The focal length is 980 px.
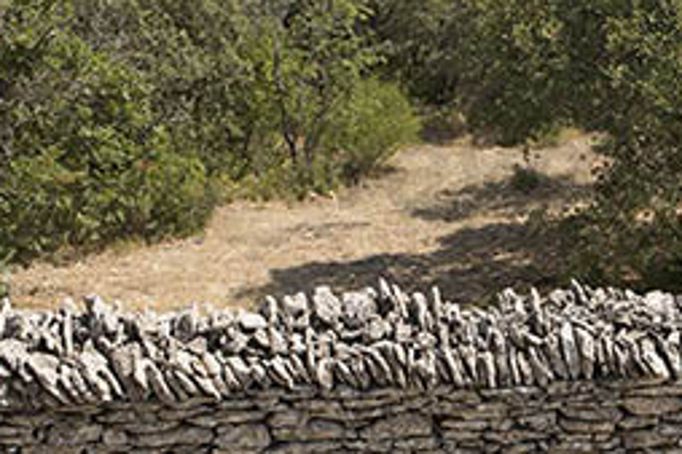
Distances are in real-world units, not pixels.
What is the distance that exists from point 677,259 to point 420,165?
1240 centimetres

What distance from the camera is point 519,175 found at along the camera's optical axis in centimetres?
2017

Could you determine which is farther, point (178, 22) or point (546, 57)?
point (178, 22)

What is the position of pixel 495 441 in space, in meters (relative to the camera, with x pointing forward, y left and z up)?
(6.54, -1.03, -1.43)

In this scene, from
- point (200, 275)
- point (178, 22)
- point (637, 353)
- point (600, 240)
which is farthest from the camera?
point (178, 22)

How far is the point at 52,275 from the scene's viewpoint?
16.3m

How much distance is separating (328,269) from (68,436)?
369 inches

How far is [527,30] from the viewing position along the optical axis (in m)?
12.8

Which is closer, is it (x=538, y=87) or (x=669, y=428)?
(x=669, y=428)

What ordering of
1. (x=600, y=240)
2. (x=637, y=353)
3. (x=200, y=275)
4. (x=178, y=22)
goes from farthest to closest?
1. (x=178, y=22)
2. (x=200, y=275)
3. (x=600, y=240)
4. (x=637, y=353)

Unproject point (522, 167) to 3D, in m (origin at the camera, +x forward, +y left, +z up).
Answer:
(21.37, -3.99, 1.30)

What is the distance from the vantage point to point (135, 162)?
15.3 m

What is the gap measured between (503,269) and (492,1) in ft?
13.6

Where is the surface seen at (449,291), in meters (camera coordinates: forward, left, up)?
(14.18, -1.57, -0.93)

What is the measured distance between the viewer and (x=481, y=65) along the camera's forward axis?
17782mm

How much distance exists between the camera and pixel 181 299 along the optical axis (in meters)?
14.6

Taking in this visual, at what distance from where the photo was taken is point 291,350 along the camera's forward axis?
260 inches

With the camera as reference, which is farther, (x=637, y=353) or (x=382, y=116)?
(x=382, y=116)

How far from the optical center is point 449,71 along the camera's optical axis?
90.4 ft

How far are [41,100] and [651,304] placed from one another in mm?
9407

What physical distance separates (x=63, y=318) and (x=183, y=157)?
1089cm

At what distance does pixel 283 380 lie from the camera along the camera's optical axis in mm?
6460

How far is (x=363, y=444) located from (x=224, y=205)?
13579 mm
